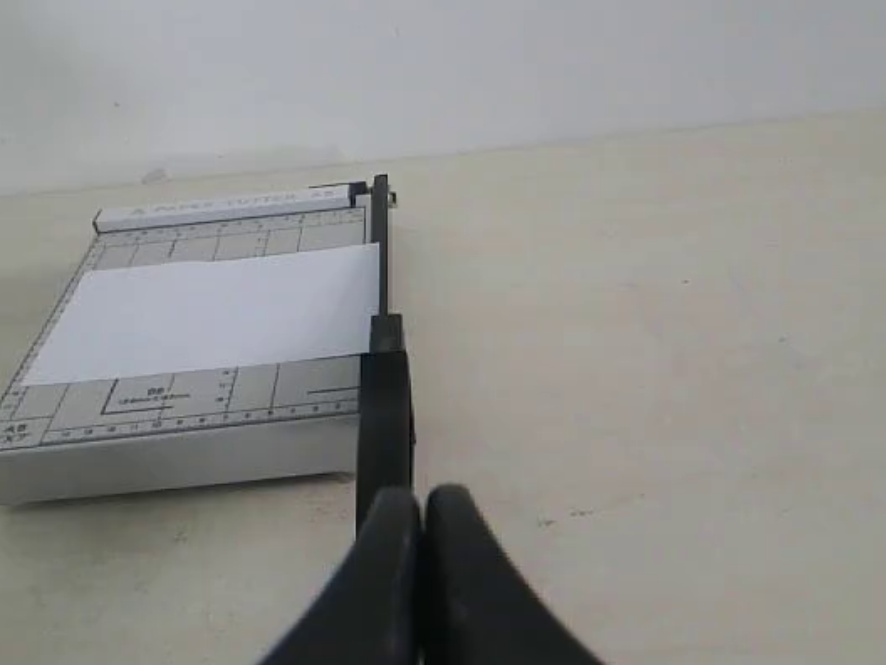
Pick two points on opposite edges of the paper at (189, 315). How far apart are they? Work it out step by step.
Physical span ~ 17.2 cm
Endpoints: (52, 329), (376, 298)
Span in the image = sqrt((376 - 52)**2 + (329 - 298)**2) = 325 px
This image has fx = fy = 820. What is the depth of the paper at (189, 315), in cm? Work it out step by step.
Distance = focal length * physical span / span in the image = 820 * 17.2 / 325 = 43.4 cm
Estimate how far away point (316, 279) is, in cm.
45.9
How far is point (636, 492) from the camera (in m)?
0.36
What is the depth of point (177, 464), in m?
0.37
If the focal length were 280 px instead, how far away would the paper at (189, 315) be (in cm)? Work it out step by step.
Distance = focal length * physical span / span in the image = 280 * 17.2 / 325 = 14.8 cm
